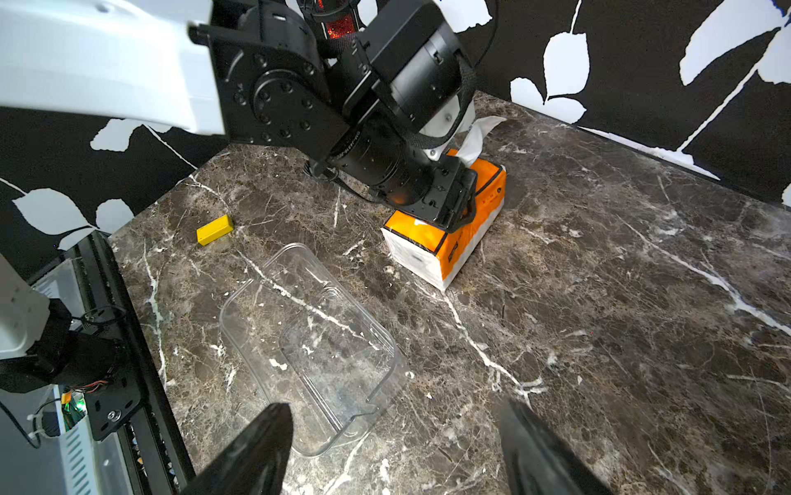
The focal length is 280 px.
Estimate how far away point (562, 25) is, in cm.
40.9
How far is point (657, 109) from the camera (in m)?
0.394
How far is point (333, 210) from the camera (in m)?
0.475
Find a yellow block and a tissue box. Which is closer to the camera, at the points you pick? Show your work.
Yellow block: at (215, 229), depth ≈ 48.9 cm
Tissue box: at (452, 244), depth ≈ 33.3 cm
Depths: 33.3 < 48.9
Closer to the camera: tissue box
